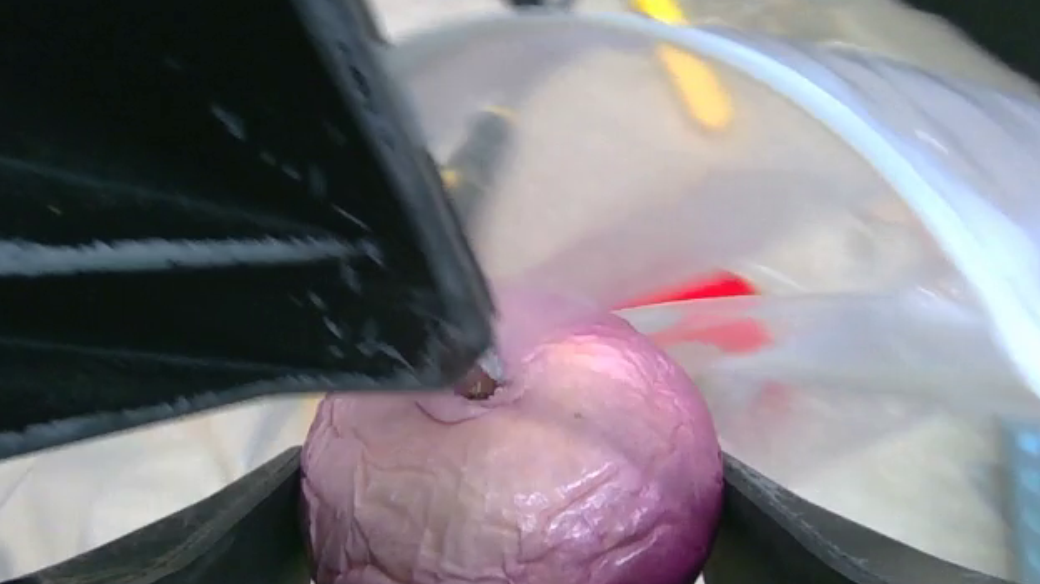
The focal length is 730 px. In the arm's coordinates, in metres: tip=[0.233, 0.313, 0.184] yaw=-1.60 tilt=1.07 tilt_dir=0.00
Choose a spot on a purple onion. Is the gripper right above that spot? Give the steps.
Purple onion: at (520, 461)
Going straight down, the gripper lands at: (508, 466)
Offset right in the picture ≈ 0.004 m
Offset up in the picture ≈ -0.003 m
Picture right, in the arm's axes = (cos(yaw), sin(yaw)) = (cos(-1.60), sin(-1.60)) = (-0.029, -1.000)
Picture up, in the arm's axes = (-sin(yaw), cos(yaw)) = (1.000, -0.029)
Move = offset right × picture right + offset up × picture up = 0.004 × (-0.029, -1.000) + (-0.003) × (1.000, -0.029) = (-0.003, -0.004) m
New position = tip + move = (0.233, 0.313) + (-0.003, -0.004) = (0.230, 0.309) m
Length of the move = √((-0.003)² + (-0.004)²) = 0.005 m
Lined up (within 0.02 m)? 0.005 < 0.02, so yes
